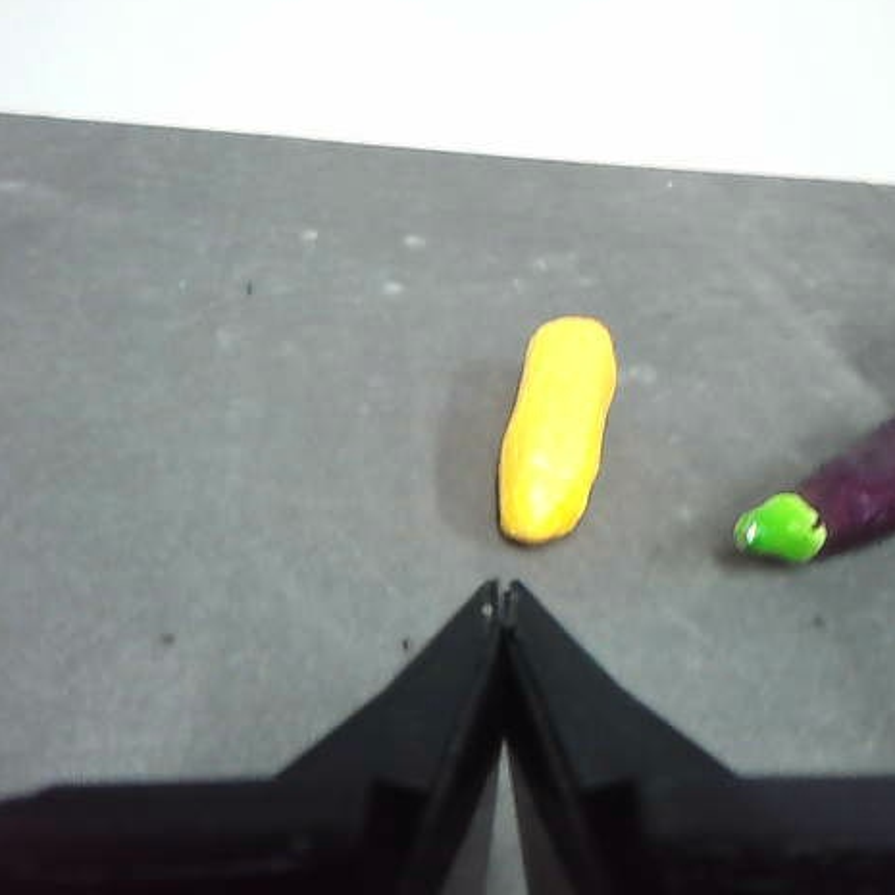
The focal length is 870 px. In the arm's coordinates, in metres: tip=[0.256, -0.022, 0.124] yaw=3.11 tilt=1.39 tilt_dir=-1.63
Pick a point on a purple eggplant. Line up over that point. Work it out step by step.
Purple eggplant: at (880, 476)
Where the gripper would land: below the picture
Offset right in the picture ≈ 0.157 m
Offset up in the picture ≈ 0.182 m
Picture right, in the arm's axes = (cos(yaw), sin(yaw)) = (cos(3.11), sin(3.11)) = (-1.000, 0.032)
Picture up, in the arm's axes = (-sin(yaw), cos(yaw)) = (-0.032, -1.000)
Move = offset right × picture right + offset up × picture up = 0.157 × (-1.000, 0.032) + 0.182 × (-0.032, -1.000) = (-0.163, -0.177) m
Goal = tip + move = (0.256, -0.022) + (-0.163, -0.177) = (0.093, -0.199) m
Length of the move = √((-0.163)² + (-0.177)²) = 0.241 m
Lined up before the move (within 0.02 m)? 0.241 ≥ 0.02, so no
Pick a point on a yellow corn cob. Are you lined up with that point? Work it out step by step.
Yellow corn cob: at (557, 428)
Where the gripper would land: below the picture
Offset right in the picture ≈ 0.030 m
Offset up in the picture ≈ 0.184 m
Picture right, in the arm's axes = (cos(yaw), sin(yaw)) = (cos(3.11), sin(3.11)) = (-1.000, 0.032)
Picture up, in the arm's axes = (-sin(yaw), cos(yaw)) = (-0.032, -1.000)
Move = offset right × picture right + offset up × picture up = 0.030 × (-1.000, 0.032) + 0.184 × (-0.032, -1.000) = (-0.036, -0.183) m
Goal = tip + move = (0.256, -0.022) + (-0.036, -0.183) = (0.220, -0.205) m
Length of the move = √((-0.036)² + (-0.183)²) = 0.187 m
Lined up (within 0.02 m)? 0.187 ≥ 0.02, so no
